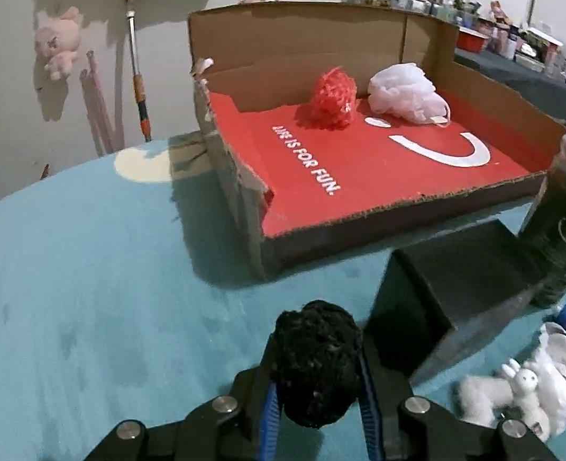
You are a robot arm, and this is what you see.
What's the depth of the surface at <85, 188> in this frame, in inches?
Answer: 11.1
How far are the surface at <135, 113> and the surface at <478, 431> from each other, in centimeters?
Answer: 132.1
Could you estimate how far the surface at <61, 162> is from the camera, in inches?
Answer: 43.3
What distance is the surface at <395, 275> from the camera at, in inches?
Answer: 4.6
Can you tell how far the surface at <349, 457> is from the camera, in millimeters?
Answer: 113
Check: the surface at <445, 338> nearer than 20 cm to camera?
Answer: Yes.
